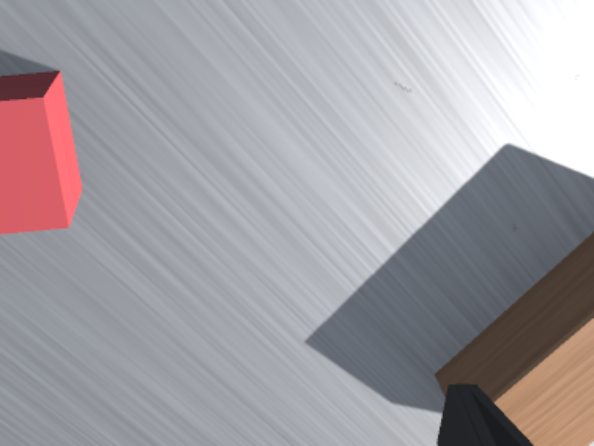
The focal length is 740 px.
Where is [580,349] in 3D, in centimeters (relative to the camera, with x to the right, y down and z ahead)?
(7.1, 3.2, 19.1)

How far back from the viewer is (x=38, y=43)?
0.541ft

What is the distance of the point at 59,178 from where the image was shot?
0.511 feet

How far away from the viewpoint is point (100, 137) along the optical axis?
176mm

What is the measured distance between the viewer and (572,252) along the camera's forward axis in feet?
0.675

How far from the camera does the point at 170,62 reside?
0.560ft

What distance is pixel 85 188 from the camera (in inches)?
7.13

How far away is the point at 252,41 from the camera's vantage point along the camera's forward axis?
0.562 feet

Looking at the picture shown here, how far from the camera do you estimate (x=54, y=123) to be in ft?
0.512

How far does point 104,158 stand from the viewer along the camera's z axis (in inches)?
7.03

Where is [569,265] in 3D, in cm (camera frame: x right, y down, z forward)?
(7.2, 1.1, 20.4)

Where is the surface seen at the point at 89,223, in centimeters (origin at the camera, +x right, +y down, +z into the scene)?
(-5.3, 0.0, 18.5)
